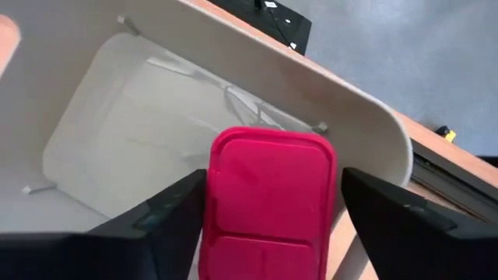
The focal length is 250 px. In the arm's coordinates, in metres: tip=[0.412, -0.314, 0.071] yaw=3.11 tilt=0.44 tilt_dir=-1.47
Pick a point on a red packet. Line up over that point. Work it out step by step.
Red packet: at (269, 204)
Going straight down, the gripper lands at: (274, 184)
Offset right in the picture ≈ -0.002 m
Offset up in the picture ≈ -0.006 m
Picture right, in the arm's axes = (cos(yaw), sin(yaw)) = (cos(3.11), sin(3.11)) = (-1.000, 0.032)
Picture up, in the arm's axes = (-sin(yaw), cos(yaw)) = (-0.032, -1.000)
Move = offset right × picture right + offset up × picture up = -0.002 × (-1.000, 0.032) + (-0.006) × (-0.032, -1.000) = (0.002, 0.006) m
Target = tip + move = (0.412, -0.314) + (0.002, 0.006) = (0.414, -0.308) m
Length of the move = √(0.002² + 0.006²) = 0.006 m
Lined up before the move (within 0.02 m)? 0.006 < 0.02, so yes
